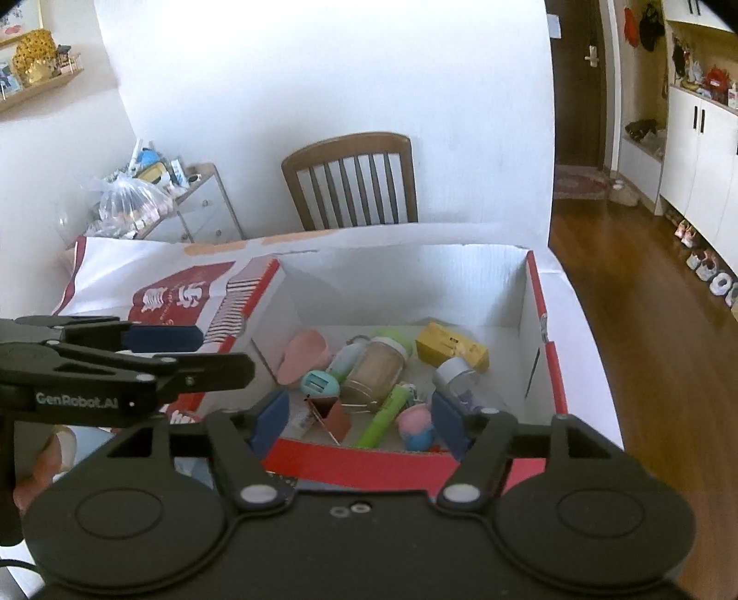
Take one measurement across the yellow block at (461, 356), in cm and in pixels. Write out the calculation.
Physical size ≈ 8.0 cm
Edge pixels: (417, 336), (487, 368)
Size in the image = √((487 - 417)² + (368 - 336)²) = 77 px
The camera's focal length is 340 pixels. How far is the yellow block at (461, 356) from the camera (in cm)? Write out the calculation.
Depth = focal length × physical size / size in the image = 340 × 8.0 / 77 = 35.3 cm
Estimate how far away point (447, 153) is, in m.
1.093
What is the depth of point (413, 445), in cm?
27.9
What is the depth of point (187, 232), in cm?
106.7
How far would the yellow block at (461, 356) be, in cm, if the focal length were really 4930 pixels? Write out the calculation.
Depth = focal length × physical size / size in the image = 4930 × 8.0 / 77 = 512.2 cm
